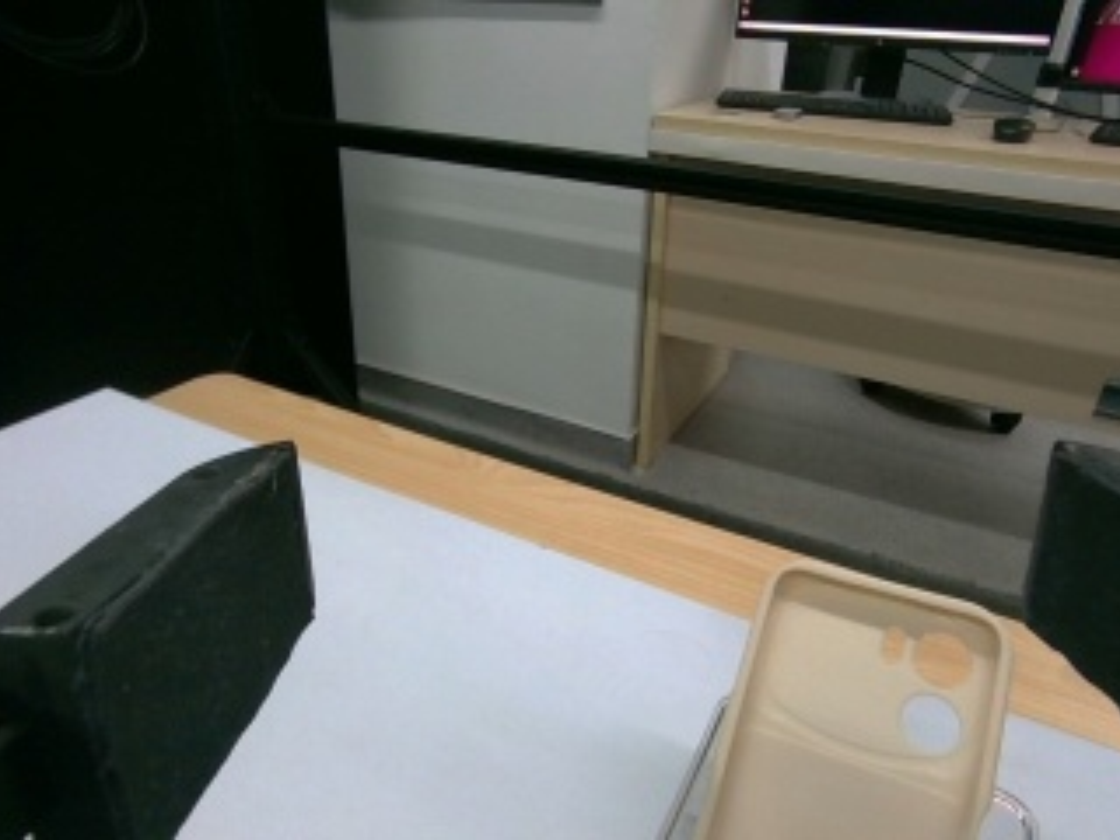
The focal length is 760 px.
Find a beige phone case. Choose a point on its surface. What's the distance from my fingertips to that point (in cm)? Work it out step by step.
Where the fingertips would meet: pixel (659, 477), depth: about 11.2 cm
Beige phone case: pixel (862, 733), depth: about 24.8 cm
Forward = object depth - fingertip depth = 24.8 - 11.2 = 13.6 cm
Right of the fingertips: about 7.8 cm
Down from the fingertips: about 9.4 cm
Total distance = sqrt(forward^2 + right^2 + down^2) = sqrt(13.6^2 + 7.8^2 + 9.4^2) = 18.3 cm
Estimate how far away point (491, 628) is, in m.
0.389
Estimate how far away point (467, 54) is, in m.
1.438
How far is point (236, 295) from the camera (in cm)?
154.4
